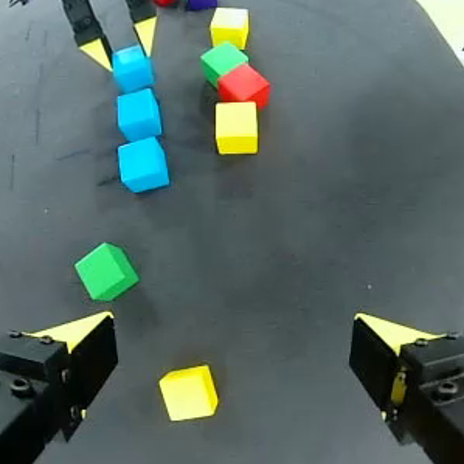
Question: The red cube at pixel (242, 84): how wide?
[1] 7.2 centimeters
[2] 4.2 centimeters
Answer: [2] 4.2 centimeters

Question: please estimate depth for the blue cube at pixel (143, 157)
[1] 23.4 centimeters
[2] 14.5 centimeters
[3] 9.0 centimeters
[4] 5.6 centimeters
Answer: [1] 23.4 centimeters

Question: Give the depth of the green cube at pixel (104, 270) relative to the camera.
[1] 31.5 centimeters
[2] 14.2 centimeters
[3] 21.1 centimeters
[4] 9.5 centimeters
Answer: [3] 21.1 centimeters

